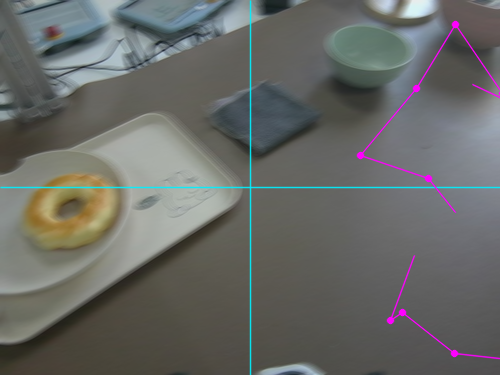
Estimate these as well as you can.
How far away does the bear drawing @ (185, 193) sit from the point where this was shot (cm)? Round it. 47
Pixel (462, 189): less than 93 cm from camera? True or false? true
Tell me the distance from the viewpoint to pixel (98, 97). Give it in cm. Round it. 60
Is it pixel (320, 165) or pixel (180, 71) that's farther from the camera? pixel (180, 71)
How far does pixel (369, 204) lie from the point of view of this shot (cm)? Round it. 46
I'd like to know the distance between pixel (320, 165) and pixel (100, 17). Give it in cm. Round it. 74
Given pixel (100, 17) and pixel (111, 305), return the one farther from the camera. pixel (100, 17)
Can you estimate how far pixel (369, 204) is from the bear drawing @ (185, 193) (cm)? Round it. 24
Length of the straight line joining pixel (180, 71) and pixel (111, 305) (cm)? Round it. 42
